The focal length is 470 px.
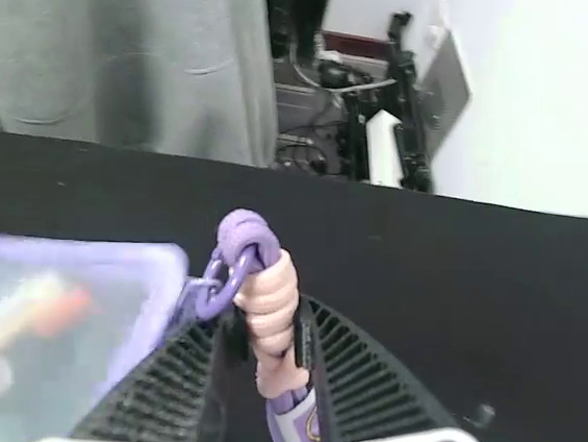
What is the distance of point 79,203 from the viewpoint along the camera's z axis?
330 mm

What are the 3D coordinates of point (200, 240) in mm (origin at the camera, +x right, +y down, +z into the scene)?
(-65, 13, 327)

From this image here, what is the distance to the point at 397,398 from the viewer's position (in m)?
0.088

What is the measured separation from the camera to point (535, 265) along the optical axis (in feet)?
1.136

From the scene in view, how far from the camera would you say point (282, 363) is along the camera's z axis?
0.422 ft

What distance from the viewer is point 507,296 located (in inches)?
12.97

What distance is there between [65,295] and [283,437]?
0.211 metres

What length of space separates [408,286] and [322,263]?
2.42 inches

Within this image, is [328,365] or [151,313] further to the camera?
[151,313]

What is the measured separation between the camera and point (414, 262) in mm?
335

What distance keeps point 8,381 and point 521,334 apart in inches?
12.46

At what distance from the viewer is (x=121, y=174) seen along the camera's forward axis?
34.8 centimetres

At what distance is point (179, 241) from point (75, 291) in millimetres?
70

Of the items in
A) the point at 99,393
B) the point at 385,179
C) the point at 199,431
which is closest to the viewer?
the point at 199,431

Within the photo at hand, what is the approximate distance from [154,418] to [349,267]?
0.250 metres

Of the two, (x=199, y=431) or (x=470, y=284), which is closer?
(x=199, y=431)

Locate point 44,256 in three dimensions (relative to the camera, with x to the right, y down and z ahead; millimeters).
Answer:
(-160, 23, 306)

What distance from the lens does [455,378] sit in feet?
0.966

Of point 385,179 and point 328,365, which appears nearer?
point 328,365

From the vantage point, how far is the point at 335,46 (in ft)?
5.441

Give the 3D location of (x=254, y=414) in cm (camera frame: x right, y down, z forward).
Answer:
(-2.3, 11.1, 27.1)

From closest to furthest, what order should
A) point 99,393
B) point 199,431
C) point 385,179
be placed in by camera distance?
1. point 199,431
2. point 99,393
3. point 385,179

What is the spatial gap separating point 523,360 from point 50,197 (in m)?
0.336
